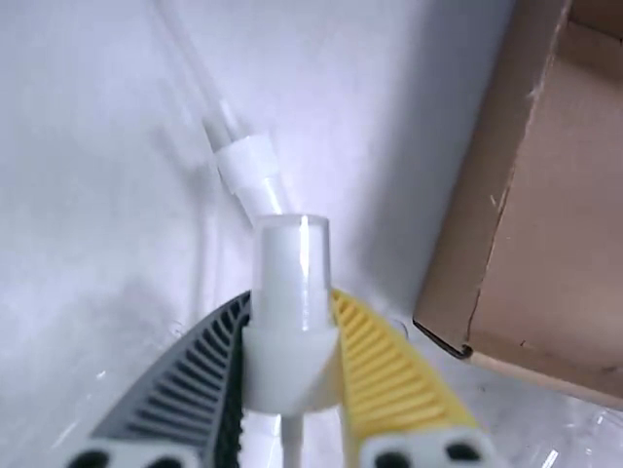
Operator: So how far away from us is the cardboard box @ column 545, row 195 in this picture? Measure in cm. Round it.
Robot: 21
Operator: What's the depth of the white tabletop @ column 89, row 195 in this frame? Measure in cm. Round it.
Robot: 19
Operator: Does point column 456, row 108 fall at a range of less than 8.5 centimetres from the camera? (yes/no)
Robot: no
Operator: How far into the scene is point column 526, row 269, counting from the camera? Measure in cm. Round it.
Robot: 20
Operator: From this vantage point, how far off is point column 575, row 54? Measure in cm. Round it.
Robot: 21
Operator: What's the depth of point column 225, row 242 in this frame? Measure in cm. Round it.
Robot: 19
